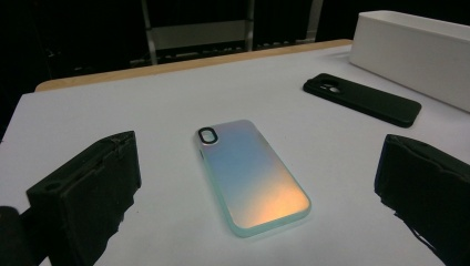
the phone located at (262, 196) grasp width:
7 centimeters
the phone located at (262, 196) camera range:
21 centimeters
